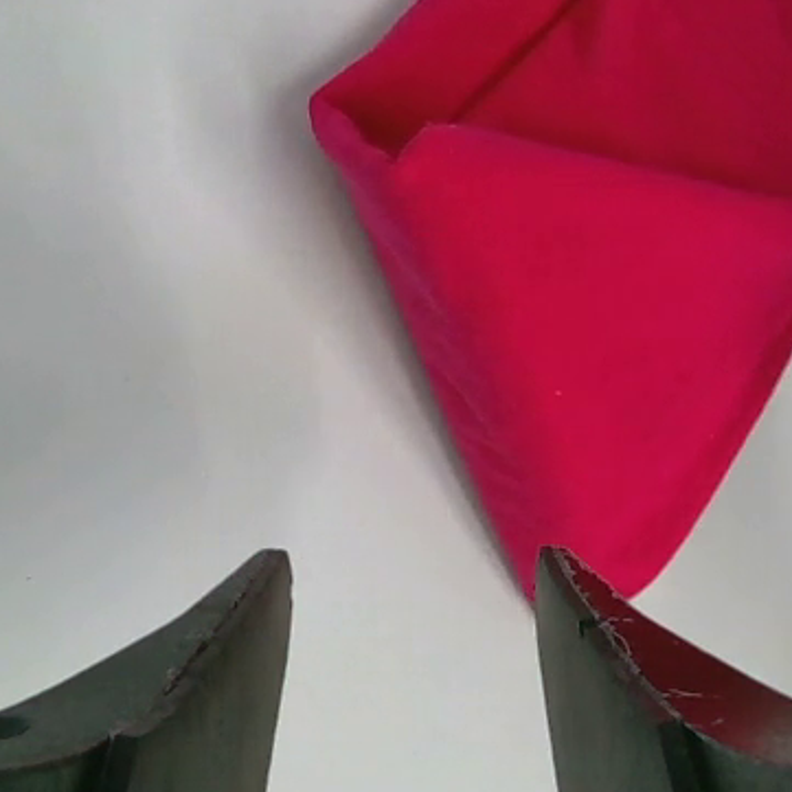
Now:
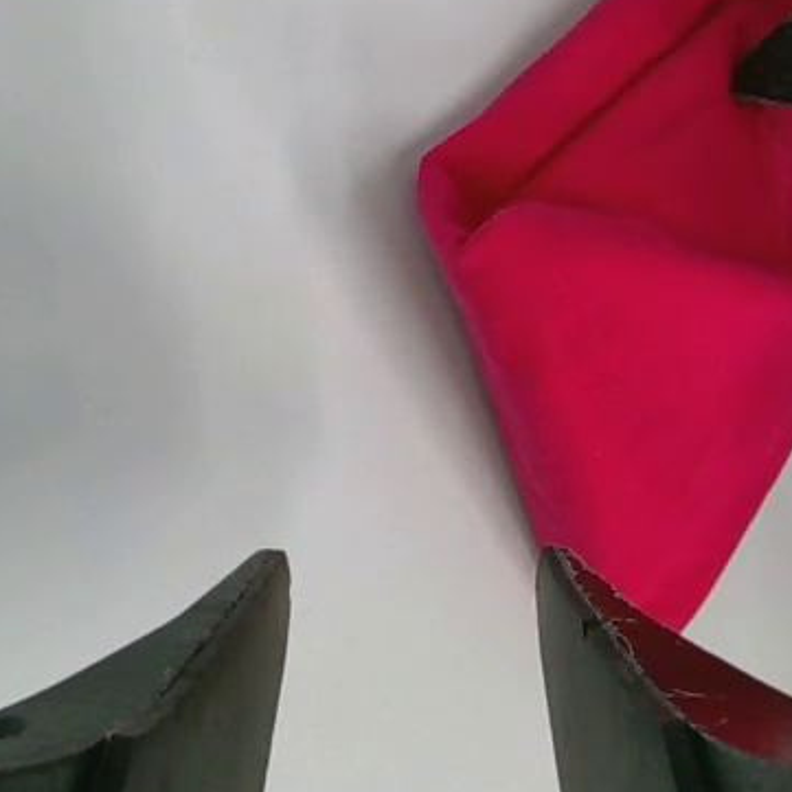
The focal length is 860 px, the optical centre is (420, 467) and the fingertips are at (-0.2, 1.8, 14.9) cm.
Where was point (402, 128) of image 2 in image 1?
[309, 45]
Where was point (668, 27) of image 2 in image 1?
out of view
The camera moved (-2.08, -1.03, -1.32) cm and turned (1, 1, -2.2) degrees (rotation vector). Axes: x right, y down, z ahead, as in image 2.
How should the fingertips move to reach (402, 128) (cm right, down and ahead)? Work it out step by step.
In image 1: (309, 45)
Lens distortion: small
Without the rotation = (309, 45) rotated by (-1, -1, 2.2) degrees = (311, 58)
Shift in x = 311 - 402 = -91 px
Pixels from centre = 311 - 420 = -109 px
Depth = (focal length * move right - pixels from centre * move ahead) / shift = (860 * (-2.08) - (-109) * (-1.32)) / (-91) = (-1788.8 - 143.88) / (-91) = -1932.68 / (-91) = 21.2 cm
Right of the camera = (x - centre x) * depth / focal length = (402 - 420) * 21.2 / 860 = -0.4 cm
Down from the camera = (y - centre y) * depth / focal length = (128 - 467) * 21.2 / 860 = -8.4 cm
From the fingertips = (right, down, depth) - fingertips = (-0.4, -8.4, 21.2) - (-0.2, 1.8, 14.9) = (-0.2, -10.2, 6.3) cm
Is that point where the fingertips would close? no
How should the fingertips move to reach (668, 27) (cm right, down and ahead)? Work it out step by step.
In image 1: out of view, so can't triangulate
Depth ≈ 24.5 cm
Right of the camera ≈ 7.1 cm
Down from the camera ≈ -12.7 cm
From the fingertips = (right, down, depth) - fingertips = (7.1, -12.7, 24.5) - (-0.2, 1.8, 14.9) = (7.3, -14.5, 9.6) cm
Is that point where the fingertips would close? no
